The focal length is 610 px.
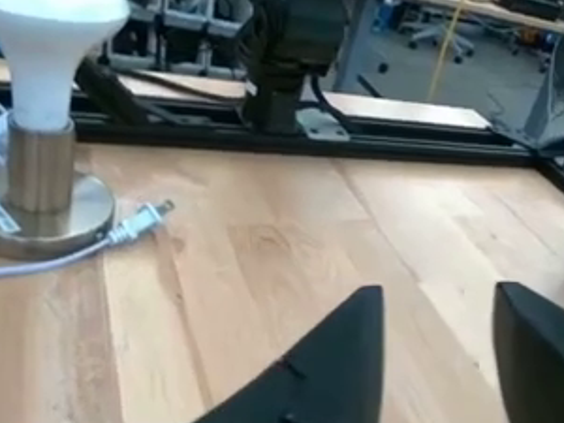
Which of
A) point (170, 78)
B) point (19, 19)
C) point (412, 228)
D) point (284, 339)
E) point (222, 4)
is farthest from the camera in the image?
point (222, 4)

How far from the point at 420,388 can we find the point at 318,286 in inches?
4.41

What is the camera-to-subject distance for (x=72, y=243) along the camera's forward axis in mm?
435

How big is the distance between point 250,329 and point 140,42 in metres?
1.960

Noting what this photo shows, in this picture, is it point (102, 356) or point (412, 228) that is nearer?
point (102, 356)

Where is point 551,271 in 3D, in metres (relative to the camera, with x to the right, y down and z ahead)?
(0.259, 0.058, 0.554)

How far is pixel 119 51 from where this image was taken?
7.188 ft

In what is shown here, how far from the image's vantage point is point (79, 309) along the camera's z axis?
401mm

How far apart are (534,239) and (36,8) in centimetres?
48.7

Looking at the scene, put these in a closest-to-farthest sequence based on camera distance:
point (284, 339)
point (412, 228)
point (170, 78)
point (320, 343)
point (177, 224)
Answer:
point (320, 343), point (284, 339), point (177, 224), point (412, 228), point (170, 78)

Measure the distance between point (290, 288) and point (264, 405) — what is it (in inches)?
15.50

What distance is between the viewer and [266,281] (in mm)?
459

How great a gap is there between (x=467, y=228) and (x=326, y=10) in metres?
0.251

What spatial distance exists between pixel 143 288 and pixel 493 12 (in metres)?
2.450

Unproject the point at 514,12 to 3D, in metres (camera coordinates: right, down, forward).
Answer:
(1.020, -0.878, 2.537)

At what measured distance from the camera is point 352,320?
0.286 ft

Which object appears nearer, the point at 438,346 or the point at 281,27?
the point at 438,346

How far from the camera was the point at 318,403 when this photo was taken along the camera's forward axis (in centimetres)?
6.4

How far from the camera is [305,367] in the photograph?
73 mm

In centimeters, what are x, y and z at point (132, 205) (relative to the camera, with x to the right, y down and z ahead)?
(-11.6, -0.5, 50.9)

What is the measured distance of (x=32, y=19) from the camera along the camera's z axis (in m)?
0.352

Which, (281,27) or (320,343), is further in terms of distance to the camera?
(281,27)

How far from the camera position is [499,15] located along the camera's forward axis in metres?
2.505
